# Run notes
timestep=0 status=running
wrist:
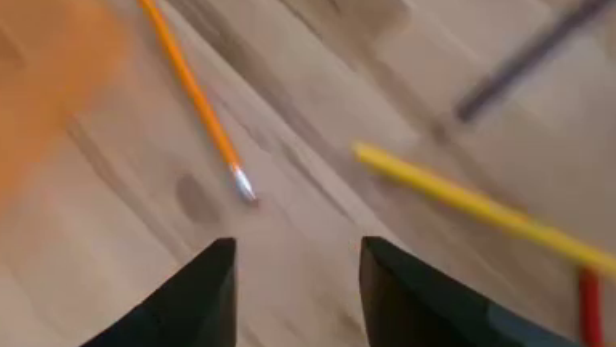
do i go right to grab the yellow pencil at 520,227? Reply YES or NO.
YES

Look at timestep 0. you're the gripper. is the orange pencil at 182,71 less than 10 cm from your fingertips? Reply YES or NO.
NO

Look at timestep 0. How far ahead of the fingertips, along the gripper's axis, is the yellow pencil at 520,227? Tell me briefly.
Roughly 12.2 cm.

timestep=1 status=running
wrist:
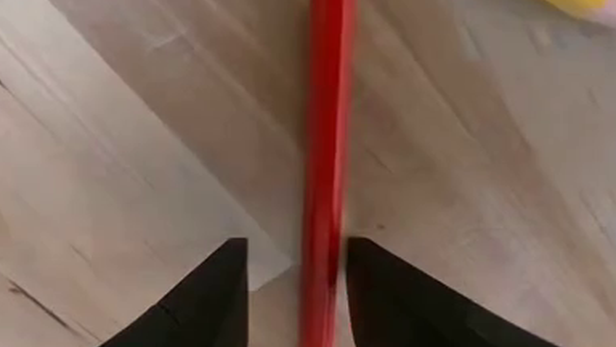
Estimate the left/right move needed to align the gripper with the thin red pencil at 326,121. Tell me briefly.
For the thin red pencil at 326,121: 0.2 cm right.

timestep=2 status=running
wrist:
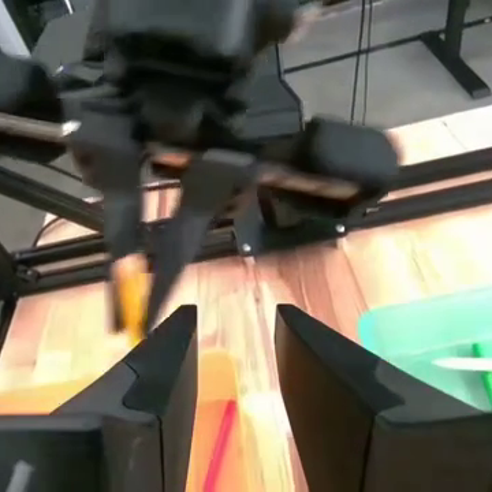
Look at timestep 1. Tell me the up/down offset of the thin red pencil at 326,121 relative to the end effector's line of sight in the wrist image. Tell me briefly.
Roughly 3.1 cm up.

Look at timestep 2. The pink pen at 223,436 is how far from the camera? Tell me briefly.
38.5 cm from the camera.

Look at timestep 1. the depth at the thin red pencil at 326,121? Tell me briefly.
It's about 9.5 cm away.

